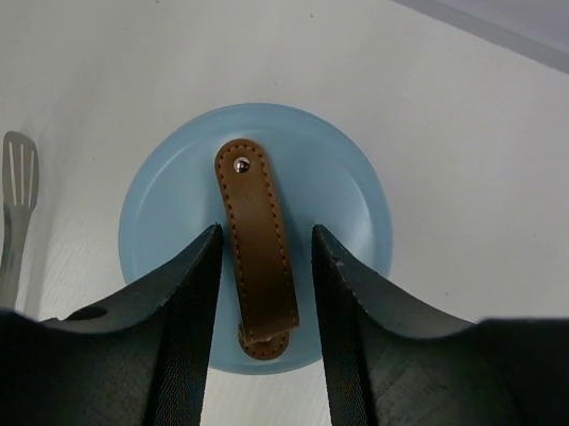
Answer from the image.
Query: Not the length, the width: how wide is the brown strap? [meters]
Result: About 0.018 m.
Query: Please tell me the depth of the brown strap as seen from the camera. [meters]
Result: It's about 0.140 m away.
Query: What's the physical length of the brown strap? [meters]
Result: 0.081 m, roughly.
